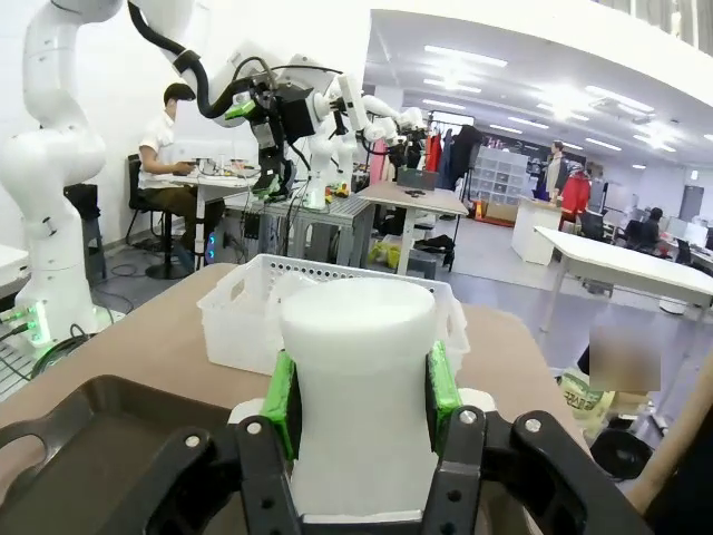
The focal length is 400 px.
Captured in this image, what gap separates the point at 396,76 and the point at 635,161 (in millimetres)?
4188

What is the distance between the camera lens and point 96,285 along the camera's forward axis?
8.398ft

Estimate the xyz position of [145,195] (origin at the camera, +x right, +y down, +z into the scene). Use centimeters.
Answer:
(-156.0, -61.1, 265.5)

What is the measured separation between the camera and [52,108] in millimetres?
512

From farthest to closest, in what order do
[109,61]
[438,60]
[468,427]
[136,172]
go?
[438,60]
[136,172]
[109,61]
[468,427]

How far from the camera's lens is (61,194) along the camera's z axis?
1.814 ft

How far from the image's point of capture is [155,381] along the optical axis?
1.235ft

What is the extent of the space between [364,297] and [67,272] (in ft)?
2.28

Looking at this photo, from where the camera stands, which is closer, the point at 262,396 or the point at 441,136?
the point at 262,396

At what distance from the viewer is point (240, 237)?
309.5cm

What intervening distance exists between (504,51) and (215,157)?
141.21 inches

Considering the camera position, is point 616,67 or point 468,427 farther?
point 616,67

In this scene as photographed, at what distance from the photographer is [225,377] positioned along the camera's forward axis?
1.345ft

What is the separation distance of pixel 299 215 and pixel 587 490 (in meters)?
2.21

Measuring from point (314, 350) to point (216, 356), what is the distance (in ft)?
1.12

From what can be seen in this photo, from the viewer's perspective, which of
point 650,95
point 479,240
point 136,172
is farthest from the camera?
point 479,240

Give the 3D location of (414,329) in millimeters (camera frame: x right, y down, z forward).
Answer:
(17, 15, 121)

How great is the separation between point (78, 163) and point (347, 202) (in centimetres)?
204.8

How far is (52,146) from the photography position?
0.50 metres

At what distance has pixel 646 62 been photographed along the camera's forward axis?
9.684ft

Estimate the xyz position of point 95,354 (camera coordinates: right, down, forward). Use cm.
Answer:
(-30.6, 8.9, 39.8)

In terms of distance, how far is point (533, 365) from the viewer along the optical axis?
520 mm

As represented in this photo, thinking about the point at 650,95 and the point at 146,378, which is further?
the point at 650,95
